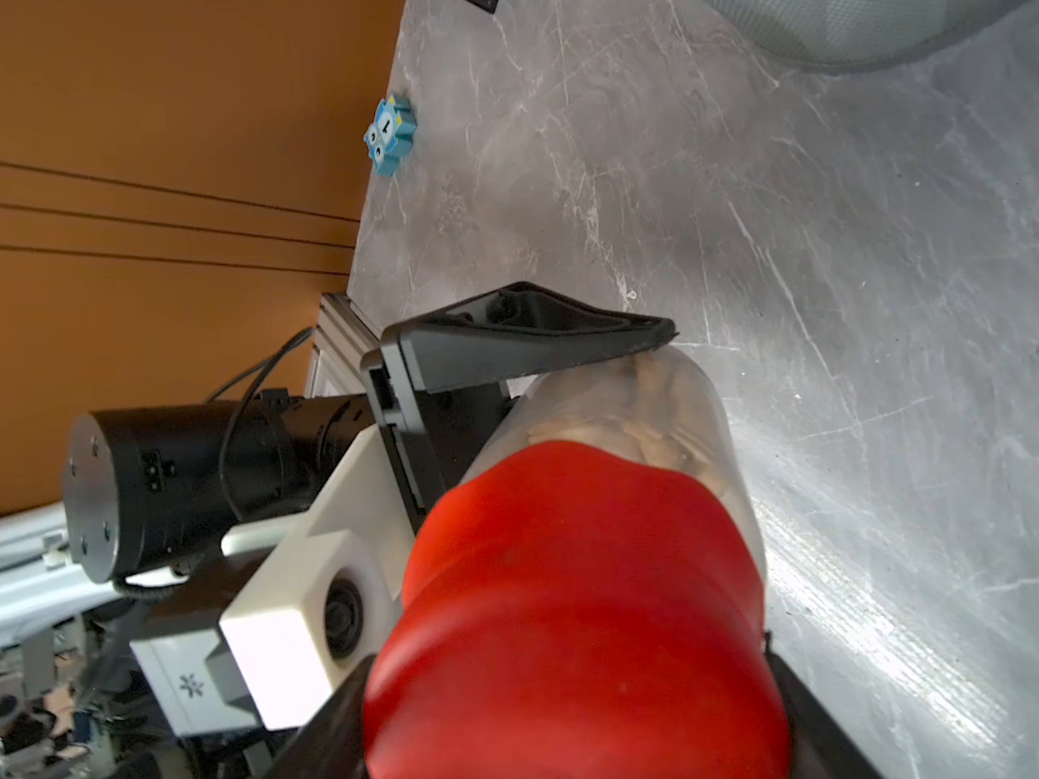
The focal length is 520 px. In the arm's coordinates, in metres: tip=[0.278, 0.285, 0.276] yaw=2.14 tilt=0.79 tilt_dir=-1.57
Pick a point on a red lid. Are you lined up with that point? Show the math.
Red lid: at (568, 657)
Where the gripper would land if lowered vertically: (574, 682)
Gap right in the picture: about 0.016 m
Gap up in the picture: about 0.019 m
Picture right, in the arm's axes = (cos(yaw), sin(yaw)) = (cos(2.14), sin(2.14)) = (-0.539, 0.842)
Picture up, in the arm's axes = (-sin(yaw), cos(yaw)) = (-0.842, -0.539)
Move = gap right * picture right + gap up * picture up = 0.016 * (-0.539, 0.842) + 0.019 * (-0.842, -0.539) = (-0.025, 0.003) m
Target = tip + move = (0.278, 0.285) + (-0.025, 0.003) = (0.253, 0.288) m
Length of the move = sqrt((-0.025)^2 + 0.003^2) = 0.025 m
Lined up (within 0.02 m)? 0.025 >= 0.02, so no
